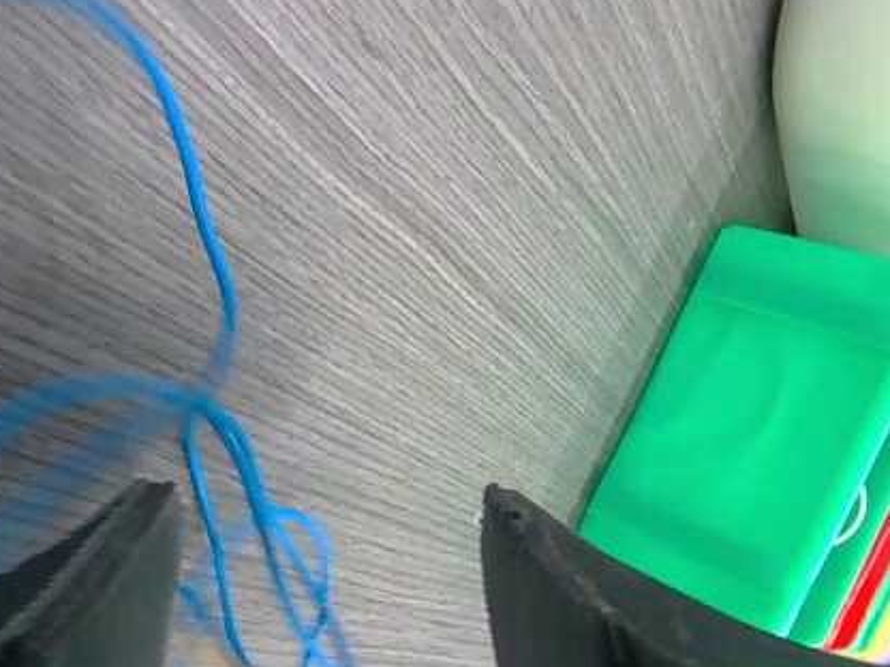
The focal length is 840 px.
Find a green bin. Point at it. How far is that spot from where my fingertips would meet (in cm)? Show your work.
Where the fingertips would meet: at (327, 507), depth ≈ 14.9 cm
Green bin: at (773, 443), depth ≈ 28.0 cm
Forward = object depth - fingertip depth = 28.0 - 14.9 = 13.1 cm
Right of the fingertips ≈ 14.7 cm
Down from the fingertips ≈ -0.5 cm
Straight-line distance = √(forward² + right² + down²) = √(13.1² + 14.7² + (-0.5)²) = 19.7 cm
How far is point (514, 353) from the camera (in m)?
0.238
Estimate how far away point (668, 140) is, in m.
0.260
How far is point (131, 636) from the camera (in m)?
0.116
